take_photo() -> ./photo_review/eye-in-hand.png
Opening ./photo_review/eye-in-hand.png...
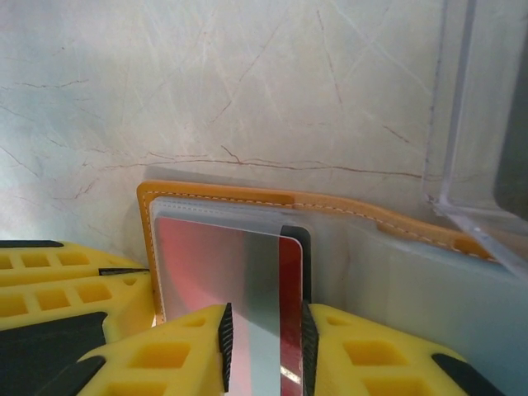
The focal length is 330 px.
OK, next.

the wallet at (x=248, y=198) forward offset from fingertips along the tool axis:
2.2 cm
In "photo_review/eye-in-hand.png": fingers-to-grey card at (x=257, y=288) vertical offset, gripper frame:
0.6 cm up
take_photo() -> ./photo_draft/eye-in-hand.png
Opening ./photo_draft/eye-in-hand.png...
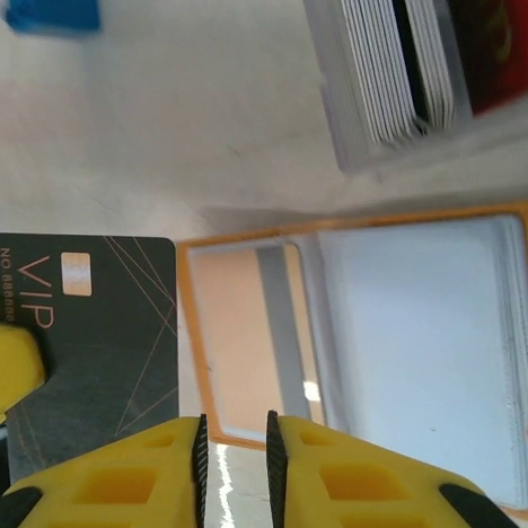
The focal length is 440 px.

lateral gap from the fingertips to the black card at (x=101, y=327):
3.5 cm left
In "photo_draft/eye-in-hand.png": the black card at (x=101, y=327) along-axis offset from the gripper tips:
3.0 cm
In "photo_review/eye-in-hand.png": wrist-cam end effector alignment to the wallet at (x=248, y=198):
0.5 cm left; 2.9 cm up
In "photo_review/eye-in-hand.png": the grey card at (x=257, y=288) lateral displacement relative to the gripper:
0.2 cm left
